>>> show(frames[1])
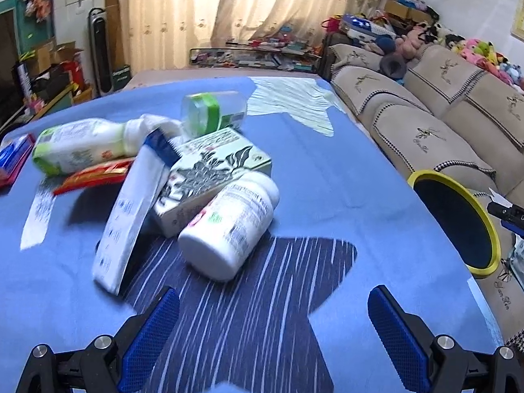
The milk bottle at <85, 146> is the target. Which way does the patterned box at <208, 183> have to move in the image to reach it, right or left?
left
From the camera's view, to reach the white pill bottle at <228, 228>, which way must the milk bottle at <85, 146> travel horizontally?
right
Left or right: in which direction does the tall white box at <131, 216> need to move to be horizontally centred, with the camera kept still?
right
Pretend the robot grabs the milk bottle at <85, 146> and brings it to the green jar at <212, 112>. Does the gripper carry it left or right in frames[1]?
right
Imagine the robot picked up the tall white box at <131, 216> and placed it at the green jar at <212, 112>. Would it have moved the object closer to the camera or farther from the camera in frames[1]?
farther
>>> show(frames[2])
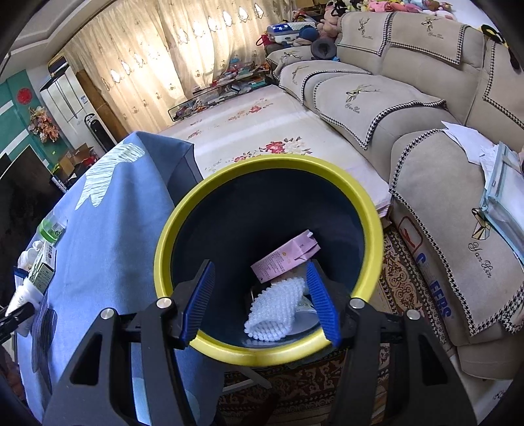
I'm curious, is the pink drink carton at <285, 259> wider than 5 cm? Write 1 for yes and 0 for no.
0
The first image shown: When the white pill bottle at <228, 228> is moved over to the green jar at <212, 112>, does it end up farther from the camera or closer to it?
farther
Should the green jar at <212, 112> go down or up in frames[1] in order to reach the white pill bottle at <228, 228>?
down
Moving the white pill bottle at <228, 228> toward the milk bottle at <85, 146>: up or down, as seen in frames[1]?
up
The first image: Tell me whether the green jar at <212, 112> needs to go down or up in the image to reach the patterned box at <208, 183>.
down
